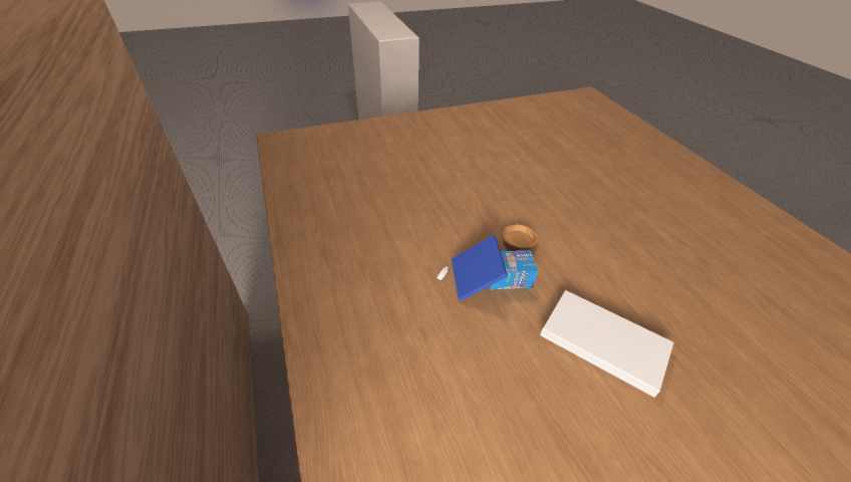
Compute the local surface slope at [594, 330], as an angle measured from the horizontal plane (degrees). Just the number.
0
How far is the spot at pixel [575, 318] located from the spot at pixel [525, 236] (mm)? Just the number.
220
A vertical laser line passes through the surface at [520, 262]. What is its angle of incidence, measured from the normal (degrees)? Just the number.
0
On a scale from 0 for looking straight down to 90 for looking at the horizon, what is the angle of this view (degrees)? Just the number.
46
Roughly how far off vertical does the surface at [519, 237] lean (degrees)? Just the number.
90
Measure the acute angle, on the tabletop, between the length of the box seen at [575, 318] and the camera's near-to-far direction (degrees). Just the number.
56
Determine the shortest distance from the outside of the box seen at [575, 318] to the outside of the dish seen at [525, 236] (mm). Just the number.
119
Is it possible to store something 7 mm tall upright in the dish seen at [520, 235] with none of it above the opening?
yep
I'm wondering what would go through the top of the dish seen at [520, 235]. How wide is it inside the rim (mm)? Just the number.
65
